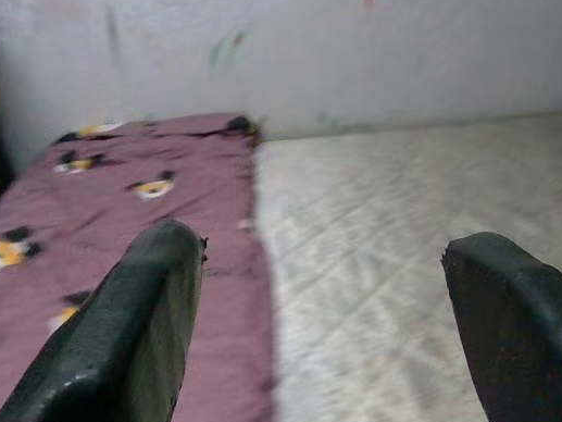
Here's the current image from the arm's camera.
The segment joining the surface at (225, 264) and the surface at (296, 295) has a length of 138 mm.
For the surface at (4, 205) versus the surface at (13, 305), closer to the camera is the surface at (13, 305).
Along the camera's viewing axis, the surface at (29, 196) is 1070 mm out.
Comparing how far the surface at (107, 8) and the surface at (225, 264) are from the camera, the nearer is the surface at (225, 264).
The camera sees the surface at (415, 294) at a depth of 705 mm.
